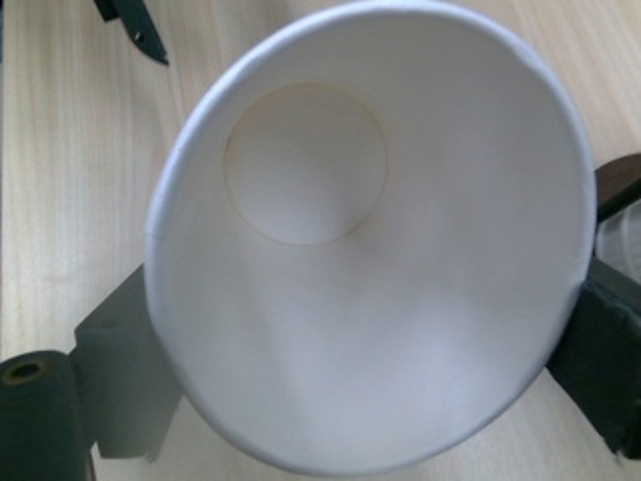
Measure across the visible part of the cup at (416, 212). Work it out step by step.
Real span ≈ 7.7 cm
Opposite edges: (160, 340), (581, 130)
Span in the image = √((581 − 160)² + (340 − 130)²) = 470 px
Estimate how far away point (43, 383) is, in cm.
5.8
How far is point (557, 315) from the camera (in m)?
0.083
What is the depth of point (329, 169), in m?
0.153
